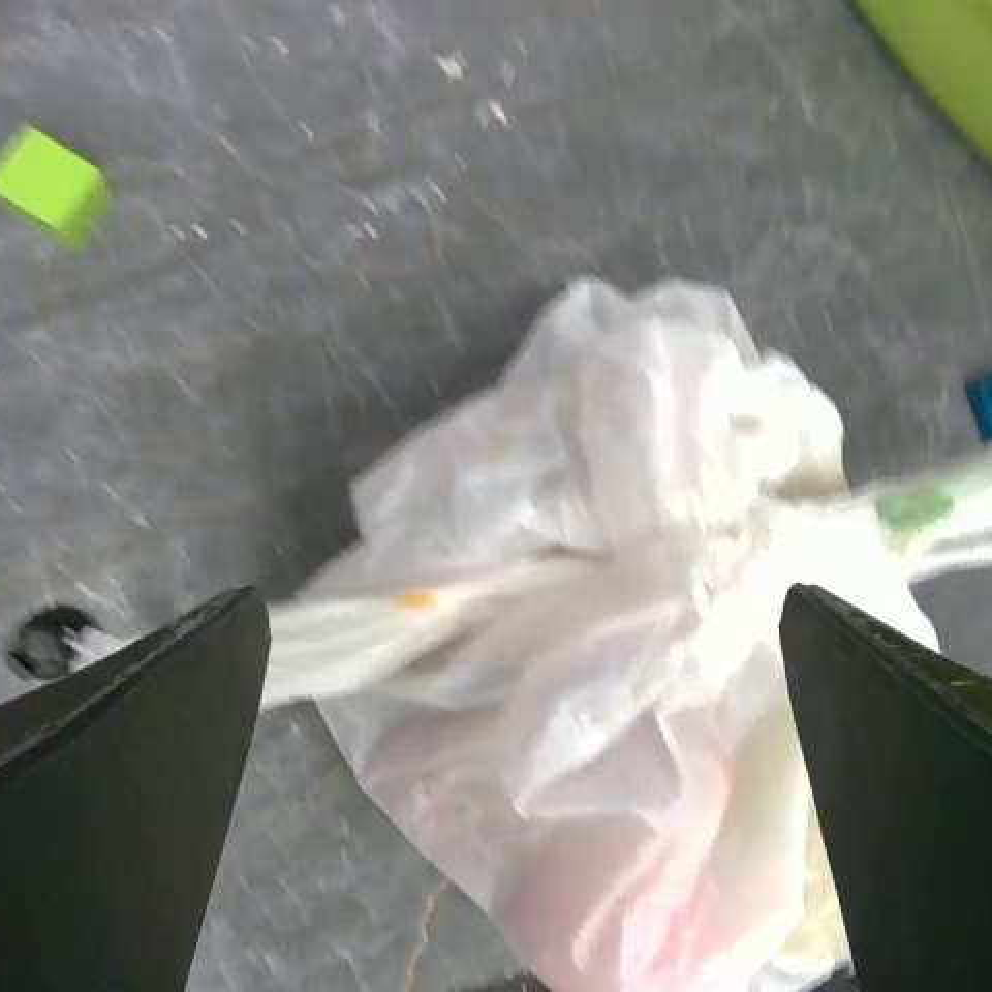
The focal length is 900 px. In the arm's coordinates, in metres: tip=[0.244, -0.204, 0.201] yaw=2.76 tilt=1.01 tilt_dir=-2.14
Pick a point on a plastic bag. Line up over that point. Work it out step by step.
Plastic bag: pixel (530, 652)
Where the gripper would land: (417, 603)
Offset right in the image ≈ 0.030 m
Offset up in the image ≈ -0.013 m
Image right, in the arm's axes = (cos(yaw), sin(yaw)) = (cos(2.76), sin(2.76)) = (-0.928, 0.372)
Image up, in the arm's axes = (-sin(yaw), cos(yaw)) = (-0.372, -0.928)
Move = offset right · image right + offset up · image up = 0.030 · (-0.928, 0.372) + (-0.013) · (-0.372, -0.928) = (-0.023, 0.023) m
Goal = tip + move = (0.244, -0.204) + (-0.023, 0.023) = (0.221, -0.181) m
Distance to move = √((-0.023)² + 0.023²) = 0.033 m
Already lined up (within 0.02 m)? 0.033 ≥ 0.02, so no
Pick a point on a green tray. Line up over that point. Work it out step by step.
Green tray: pixel (980, 50)
Where the gripper would land: (417, 603)
Offset right in the image ≈ 0.230 m
Offset up in the image ≈ 0.222 m
Image right, in the arm's axes = (cos(yaw), sin(yaw)) = (cos(2.76), sin(2.76)) = (-0.928, 0.372)
Image up, in the arm's axes = (-sin(yaw), cos(yaw)) = (-0.372, -0.928)
Move = offset right · image right + offset up · image up = 0.230 · (-0.928, 0.372) + 0.222 · (-0.372, -0.928) = (-0.296, -0.120) m
Goal = tip + move = (0.244, -0.204) + (-0.296, -0.120) = (-0.052, -0.324) m
Distance to move = √((-0.296)² + (-0.120)²) = 0.319 m
Already lined up (within 0.02 m)? 0.319 ≥ 0.02, so no
